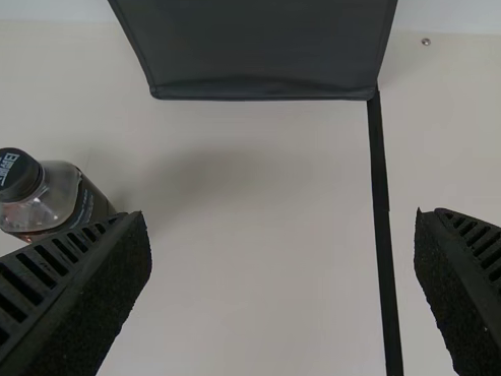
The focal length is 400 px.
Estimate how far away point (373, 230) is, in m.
0.460
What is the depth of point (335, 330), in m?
0.411
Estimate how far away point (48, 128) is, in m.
0.500
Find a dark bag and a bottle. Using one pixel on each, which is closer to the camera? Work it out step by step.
Dark bag: at (223, 25), depth ≈ 41.5 cm
Bottle: at (44, 198), depth ≈ 31.8 cm
Comparison: 31.8 < 41.5
Closer: bottle
